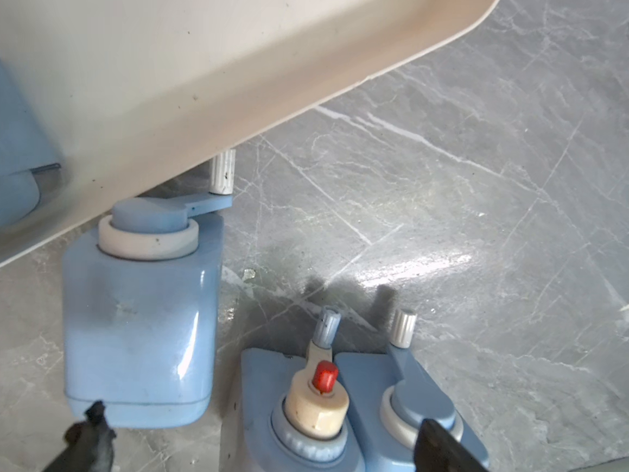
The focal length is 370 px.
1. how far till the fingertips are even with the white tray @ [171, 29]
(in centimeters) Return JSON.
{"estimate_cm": 12.7}
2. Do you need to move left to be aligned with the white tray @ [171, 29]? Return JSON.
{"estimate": true}
